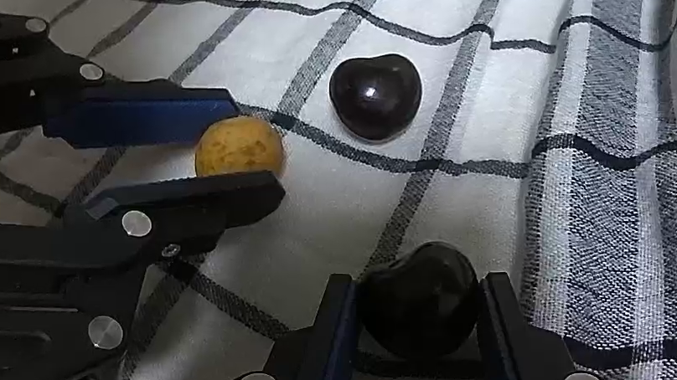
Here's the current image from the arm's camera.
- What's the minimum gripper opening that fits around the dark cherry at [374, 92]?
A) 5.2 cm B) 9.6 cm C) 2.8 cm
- C) 2.8 cm
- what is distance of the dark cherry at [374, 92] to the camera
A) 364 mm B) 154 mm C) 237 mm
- B) 154 mm
